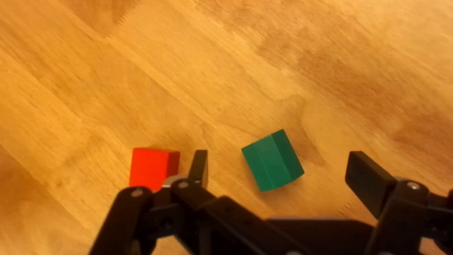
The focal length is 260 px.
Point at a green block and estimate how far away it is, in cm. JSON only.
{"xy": [273, 160], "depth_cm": 19.3}
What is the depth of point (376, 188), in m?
0.129
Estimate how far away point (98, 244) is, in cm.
8.1
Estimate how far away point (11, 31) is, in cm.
27.8
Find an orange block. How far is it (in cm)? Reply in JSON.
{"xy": [148, 168], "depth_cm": 21.7}
